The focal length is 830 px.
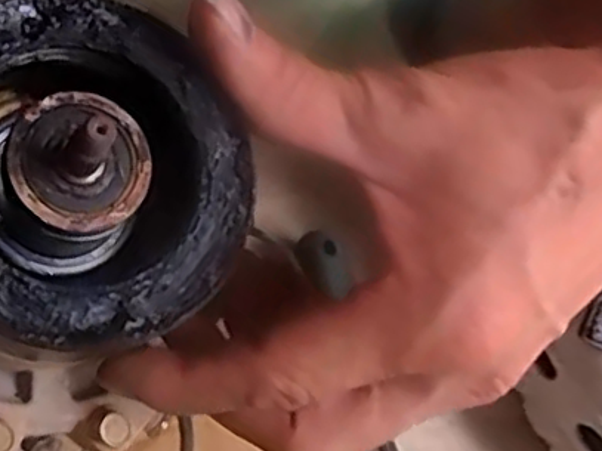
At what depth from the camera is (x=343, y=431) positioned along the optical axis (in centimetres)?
22.2

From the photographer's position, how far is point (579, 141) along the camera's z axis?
0.22 m

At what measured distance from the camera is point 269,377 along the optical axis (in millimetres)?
203

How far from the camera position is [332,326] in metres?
0.20

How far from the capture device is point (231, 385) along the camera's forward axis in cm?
20.6

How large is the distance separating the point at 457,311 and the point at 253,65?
71 mm

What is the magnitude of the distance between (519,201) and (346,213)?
0.06 metres

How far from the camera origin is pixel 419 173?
211 millimetres

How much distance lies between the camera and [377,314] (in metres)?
0.20

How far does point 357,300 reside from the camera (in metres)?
0.20

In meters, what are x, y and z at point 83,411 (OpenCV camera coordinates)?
(-0.061, 0.053, 0.229)

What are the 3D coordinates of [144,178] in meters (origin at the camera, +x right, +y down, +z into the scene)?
(-0.036, -0.011, 0.191)

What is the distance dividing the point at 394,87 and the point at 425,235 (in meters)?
0.04

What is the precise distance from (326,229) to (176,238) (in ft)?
0.25

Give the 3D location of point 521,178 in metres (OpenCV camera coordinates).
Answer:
(0.046, -0.011, 0.213)

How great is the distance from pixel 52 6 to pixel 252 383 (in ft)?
0.34

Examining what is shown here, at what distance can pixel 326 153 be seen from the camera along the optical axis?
212mm
